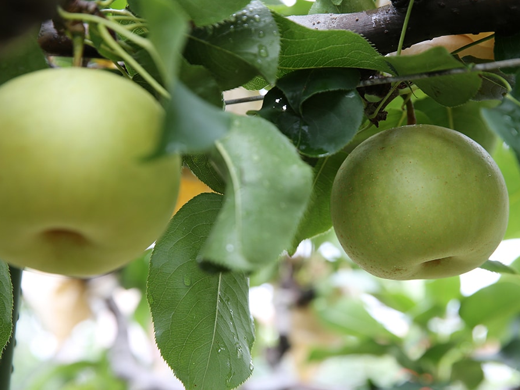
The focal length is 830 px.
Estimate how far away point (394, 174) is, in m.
0.427
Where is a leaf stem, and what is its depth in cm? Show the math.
Location: (120, 49)
Edges: (59, 8), (170, 96)
Apparent size = √((170 - 59)² + (96 - 8)²) = 142 px
Physical size ≈ 5.7 cm
Depth = focal length × physical size / apparent size = 830 × 5.7 / 142 = 33.3 cm
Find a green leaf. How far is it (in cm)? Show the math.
Location: (257, 195)
Edges: (246, 270), (267, 121)
Apparent size = √((267 - 246)² + (270 - 121)²) = 150 px
Physical size ≈ 5.6 cm
Depth = focal length × physical size / apparent size = 830 × 5.6 / 150 = 31.0 cm
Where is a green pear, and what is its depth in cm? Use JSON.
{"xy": [64, 173], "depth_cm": 28.6}
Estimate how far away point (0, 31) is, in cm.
27.1
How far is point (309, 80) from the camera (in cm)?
41.7
